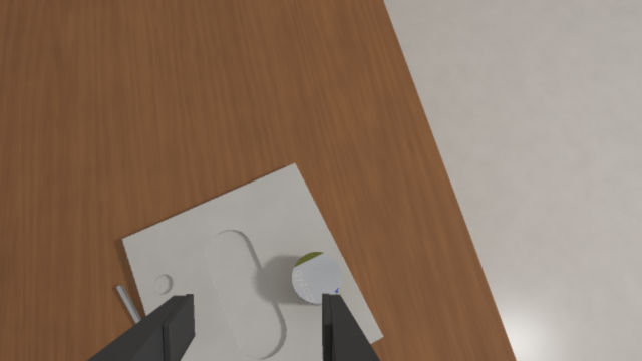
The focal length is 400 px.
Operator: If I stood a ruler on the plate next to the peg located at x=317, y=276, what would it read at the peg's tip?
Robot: about 1 inch
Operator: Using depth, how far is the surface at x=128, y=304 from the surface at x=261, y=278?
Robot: about 5 inches
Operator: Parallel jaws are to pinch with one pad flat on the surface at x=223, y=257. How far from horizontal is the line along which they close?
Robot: about 90°
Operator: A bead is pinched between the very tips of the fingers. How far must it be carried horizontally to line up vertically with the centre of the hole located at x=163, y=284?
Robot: about 5 inches
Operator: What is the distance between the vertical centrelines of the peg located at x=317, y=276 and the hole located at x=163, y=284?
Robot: about 5 inches
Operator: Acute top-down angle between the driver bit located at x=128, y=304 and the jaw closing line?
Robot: about 54°
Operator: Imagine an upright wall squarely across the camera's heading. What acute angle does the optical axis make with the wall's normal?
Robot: about 69°
